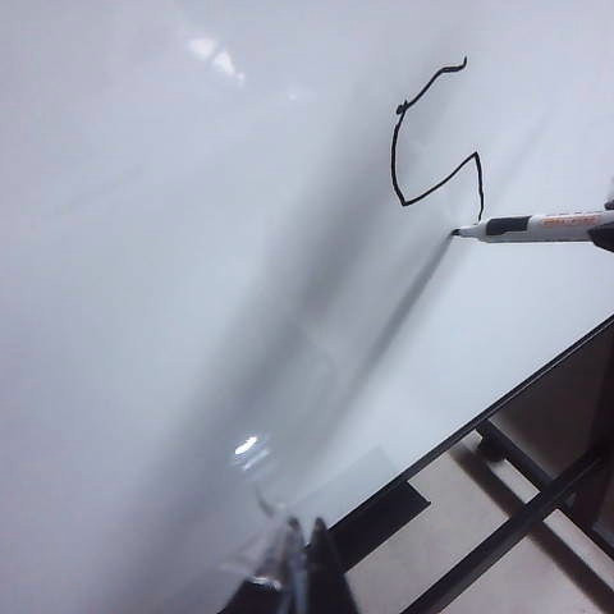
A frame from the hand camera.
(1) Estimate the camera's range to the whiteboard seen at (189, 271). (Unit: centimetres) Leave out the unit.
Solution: 26.5
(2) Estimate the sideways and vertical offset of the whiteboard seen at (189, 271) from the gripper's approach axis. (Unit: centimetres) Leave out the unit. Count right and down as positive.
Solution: -7.0, 3.5
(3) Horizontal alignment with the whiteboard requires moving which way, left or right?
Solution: left
